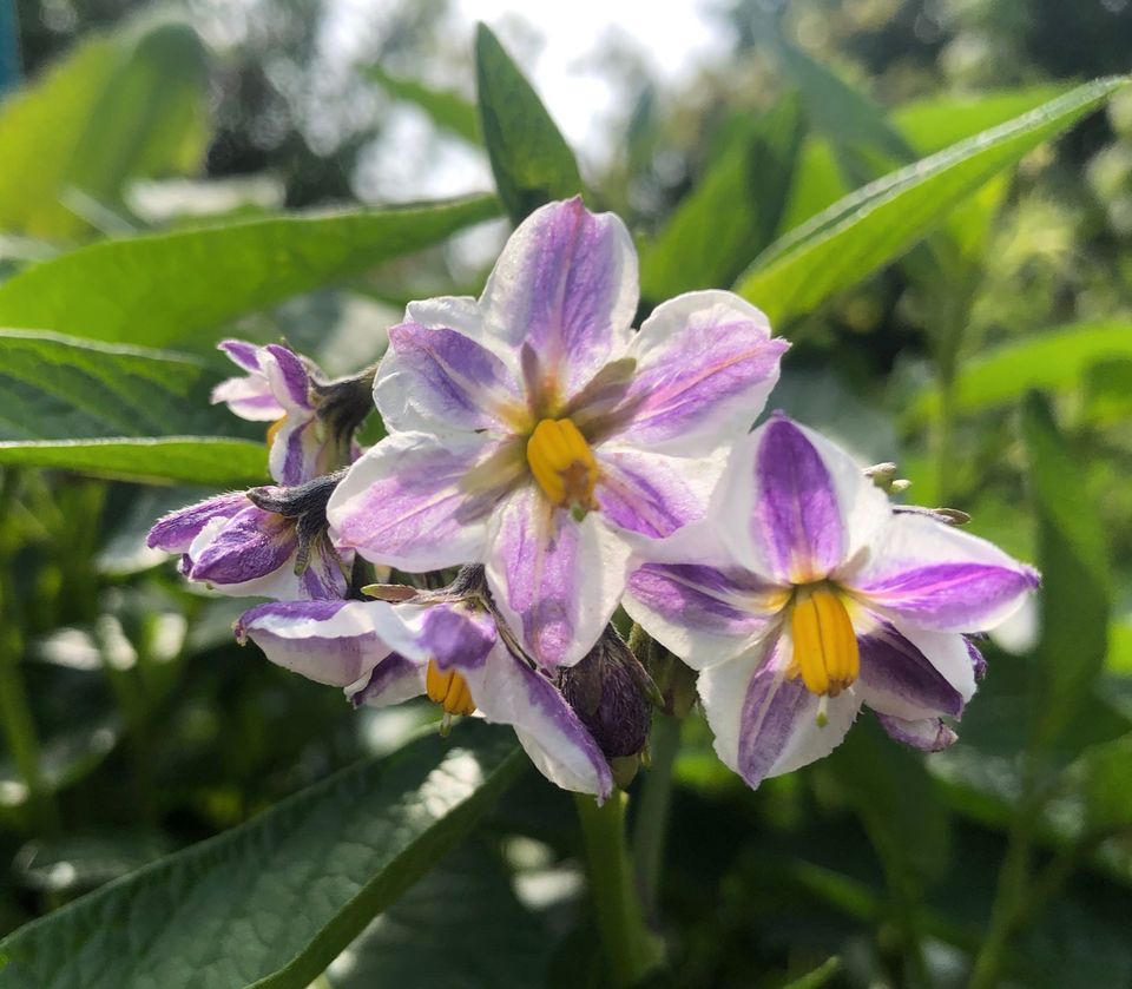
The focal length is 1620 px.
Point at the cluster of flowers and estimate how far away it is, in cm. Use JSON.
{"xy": [588, 525], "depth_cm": 13.7}
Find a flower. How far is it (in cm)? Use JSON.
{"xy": [554, 426], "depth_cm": 13.9}
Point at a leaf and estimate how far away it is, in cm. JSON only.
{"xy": [1066, 573], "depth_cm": 17.6}
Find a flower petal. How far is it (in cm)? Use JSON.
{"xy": [565, 290], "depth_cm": 13.6}
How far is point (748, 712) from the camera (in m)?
0.136
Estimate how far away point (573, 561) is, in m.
0.134
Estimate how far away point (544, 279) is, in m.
0.135
